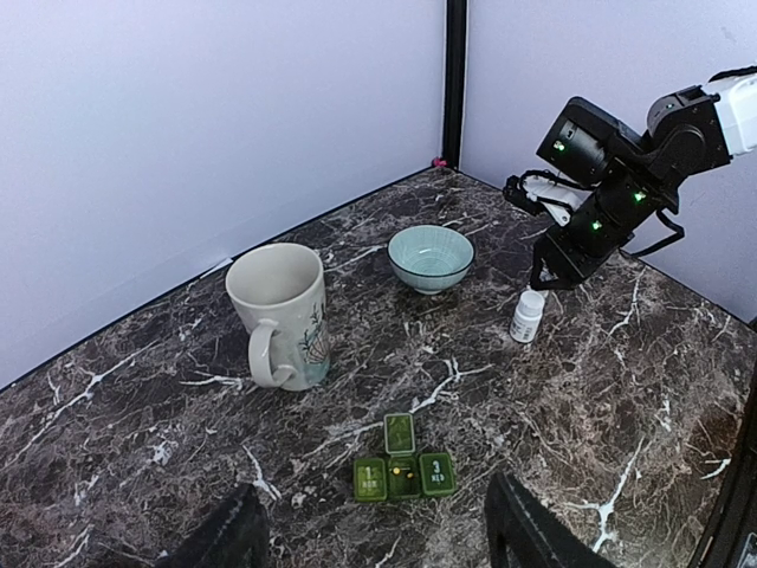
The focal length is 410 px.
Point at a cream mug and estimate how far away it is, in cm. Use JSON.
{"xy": [282, 314], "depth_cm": 33.9}
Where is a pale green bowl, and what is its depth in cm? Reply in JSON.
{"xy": [431, 256], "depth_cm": 55.3}
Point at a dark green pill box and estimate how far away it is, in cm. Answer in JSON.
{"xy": [403, 468], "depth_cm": 33.8}
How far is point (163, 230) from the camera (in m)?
0.54
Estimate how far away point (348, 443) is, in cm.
38.0
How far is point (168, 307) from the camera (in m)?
0.54
